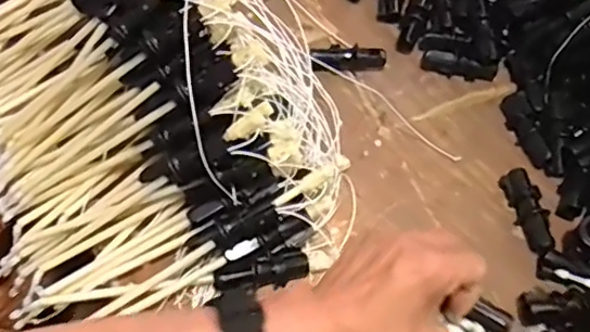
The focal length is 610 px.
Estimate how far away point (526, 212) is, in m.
0.471
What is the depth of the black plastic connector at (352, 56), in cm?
53.8
